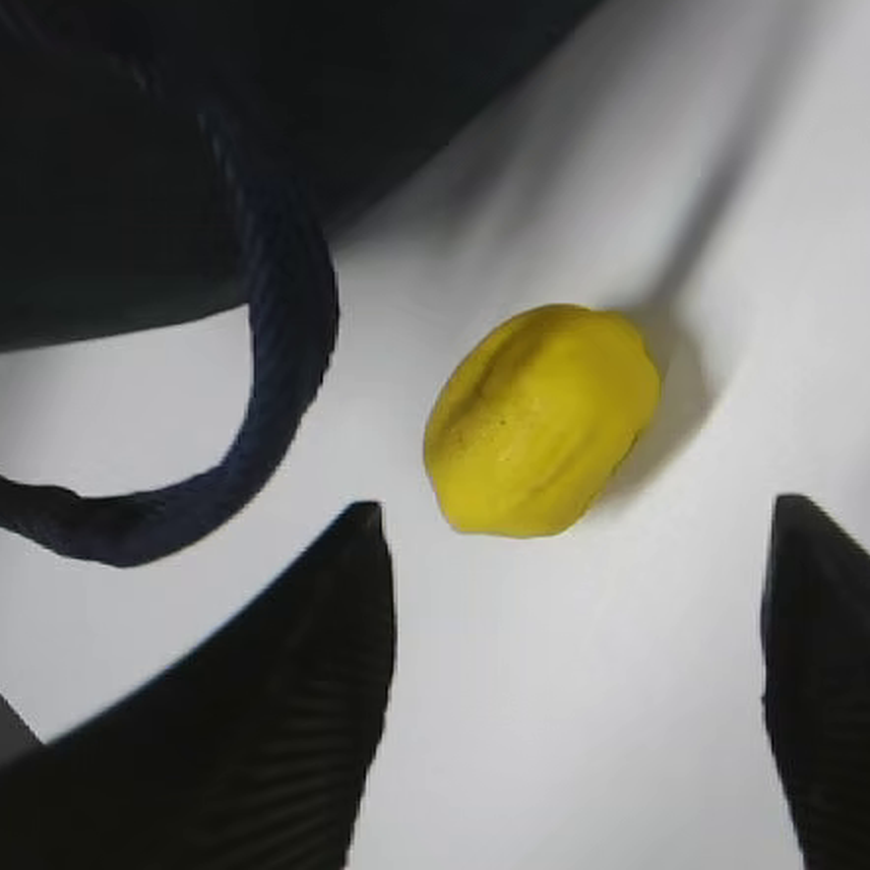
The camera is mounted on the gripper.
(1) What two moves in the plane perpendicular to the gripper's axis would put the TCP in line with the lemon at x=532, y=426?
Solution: left by 0.3 in and down by 1.3 in
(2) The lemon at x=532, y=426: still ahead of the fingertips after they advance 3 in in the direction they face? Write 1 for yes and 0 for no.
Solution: 1
